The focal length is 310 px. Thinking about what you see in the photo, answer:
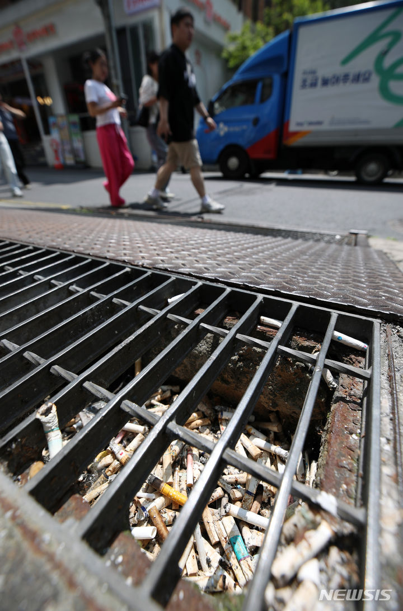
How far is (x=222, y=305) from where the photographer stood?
1.46 meters

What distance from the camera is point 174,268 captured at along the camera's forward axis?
1.76 m

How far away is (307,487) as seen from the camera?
70 centimetres

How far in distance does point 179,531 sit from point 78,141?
17618 mm

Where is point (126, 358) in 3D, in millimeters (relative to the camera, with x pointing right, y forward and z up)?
(-285, 1178, -200)

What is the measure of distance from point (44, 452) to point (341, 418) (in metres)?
1.32

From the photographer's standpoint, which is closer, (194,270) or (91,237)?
(194,270)

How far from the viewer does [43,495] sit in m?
0.69

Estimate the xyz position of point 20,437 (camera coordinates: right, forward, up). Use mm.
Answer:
(-487, 835, -355)

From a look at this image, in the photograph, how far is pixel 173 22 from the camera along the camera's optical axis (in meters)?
3.72

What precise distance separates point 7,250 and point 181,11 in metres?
3.57

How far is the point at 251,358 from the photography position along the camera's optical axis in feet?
4.96

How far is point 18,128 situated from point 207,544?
2460 centimetres

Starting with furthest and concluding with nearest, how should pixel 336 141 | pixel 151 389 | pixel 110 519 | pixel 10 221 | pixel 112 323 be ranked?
pixel 336 141
pixel 10 221
pixel 112 323
pixel 151 389
pixel 110 519

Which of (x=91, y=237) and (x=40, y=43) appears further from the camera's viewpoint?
(x=40, y=43)

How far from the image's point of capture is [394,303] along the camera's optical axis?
1347mm

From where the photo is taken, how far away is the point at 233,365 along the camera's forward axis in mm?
1569

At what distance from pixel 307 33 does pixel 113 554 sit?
9557mm

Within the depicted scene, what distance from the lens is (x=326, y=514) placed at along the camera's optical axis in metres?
0.66

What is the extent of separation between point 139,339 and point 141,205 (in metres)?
4.41

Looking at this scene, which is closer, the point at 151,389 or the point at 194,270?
the point at 151,389

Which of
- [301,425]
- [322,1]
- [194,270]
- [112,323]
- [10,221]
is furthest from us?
[322,1]

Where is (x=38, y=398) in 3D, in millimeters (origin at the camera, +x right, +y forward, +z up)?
(-533, 1018, -306)
